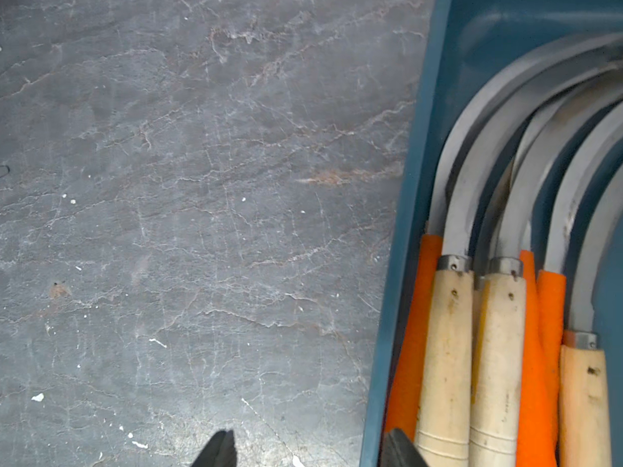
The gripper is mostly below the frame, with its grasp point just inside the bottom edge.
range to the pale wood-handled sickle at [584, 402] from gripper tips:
177 millimetres
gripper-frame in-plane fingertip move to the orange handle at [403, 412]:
52 millimetres right; 73 millimetres down
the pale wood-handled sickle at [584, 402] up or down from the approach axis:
down
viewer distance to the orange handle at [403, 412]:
193 millimetres
